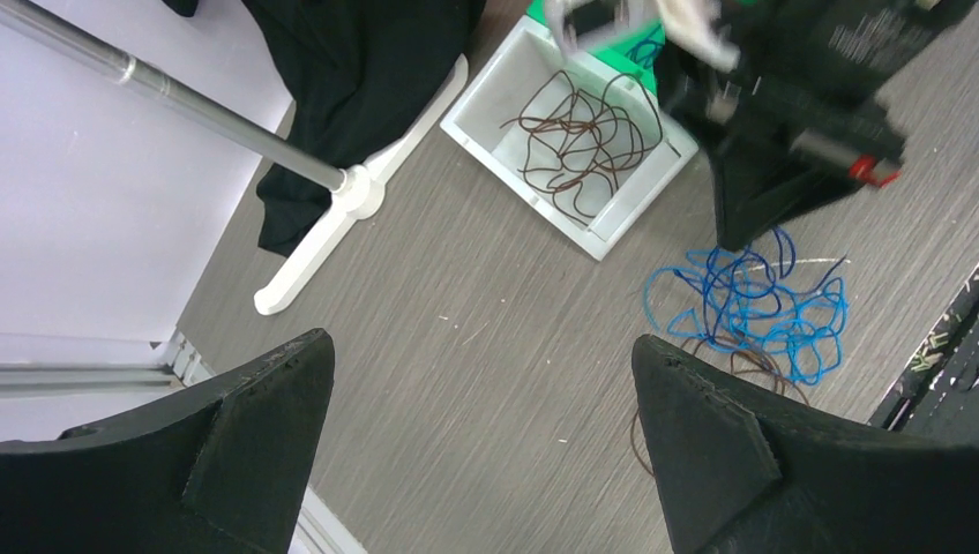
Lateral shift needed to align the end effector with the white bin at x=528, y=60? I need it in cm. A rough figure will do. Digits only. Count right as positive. 4
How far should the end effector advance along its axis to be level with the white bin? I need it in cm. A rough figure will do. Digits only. 36
